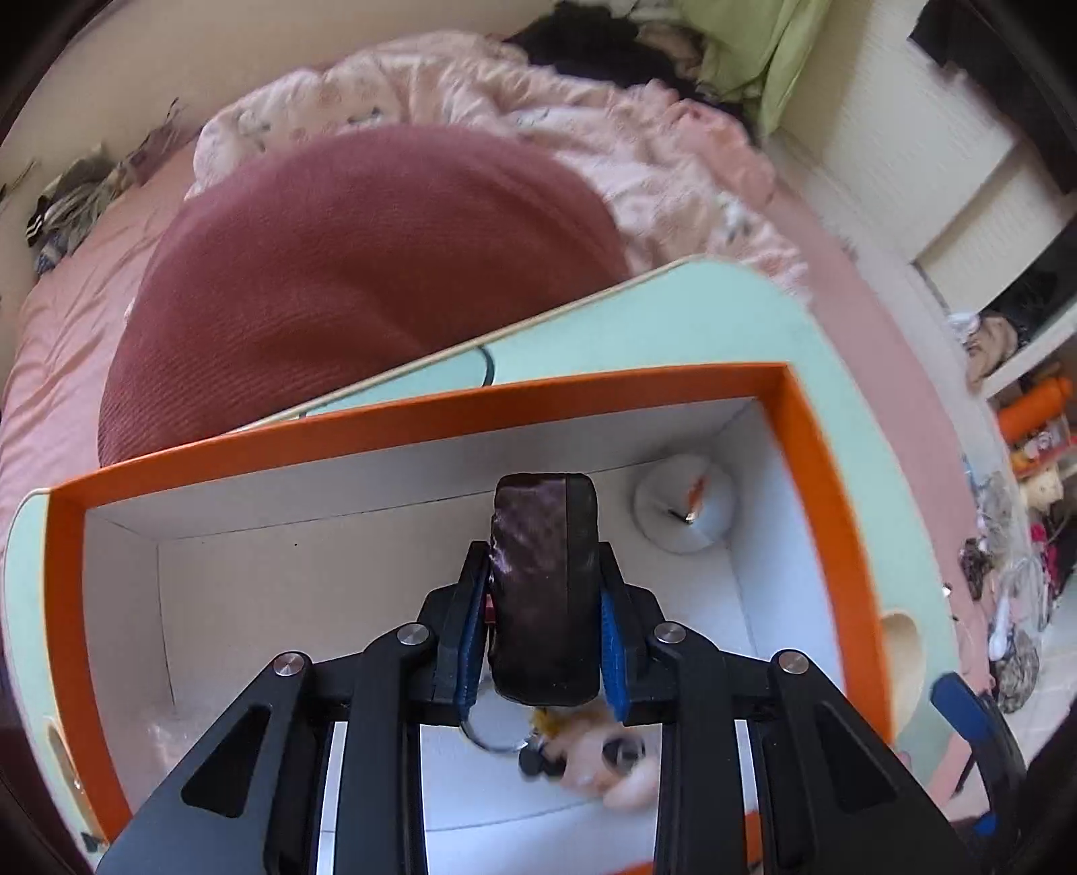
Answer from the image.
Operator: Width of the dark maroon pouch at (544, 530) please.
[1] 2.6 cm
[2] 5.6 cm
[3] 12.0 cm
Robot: 1
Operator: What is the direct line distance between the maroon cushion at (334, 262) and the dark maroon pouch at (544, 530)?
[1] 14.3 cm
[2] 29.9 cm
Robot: 1
